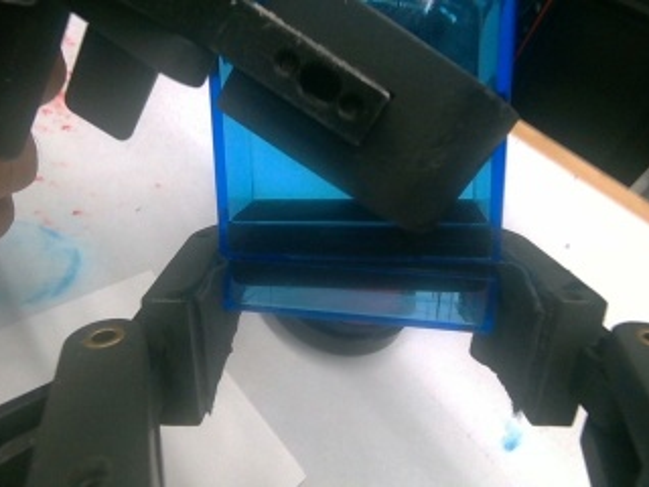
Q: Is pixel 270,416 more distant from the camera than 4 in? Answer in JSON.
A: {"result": true}
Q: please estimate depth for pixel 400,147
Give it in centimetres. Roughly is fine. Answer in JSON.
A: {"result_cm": 6}
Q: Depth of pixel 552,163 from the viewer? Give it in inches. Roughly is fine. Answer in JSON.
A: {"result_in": 15}
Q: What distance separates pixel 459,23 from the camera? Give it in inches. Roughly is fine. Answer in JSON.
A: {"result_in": 3}
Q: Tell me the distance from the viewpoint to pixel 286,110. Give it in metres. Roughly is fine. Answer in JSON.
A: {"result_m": 0.06}
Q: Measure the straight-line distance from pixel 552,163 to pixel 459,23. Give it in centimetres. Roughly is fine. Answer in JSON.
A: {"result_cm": 35}
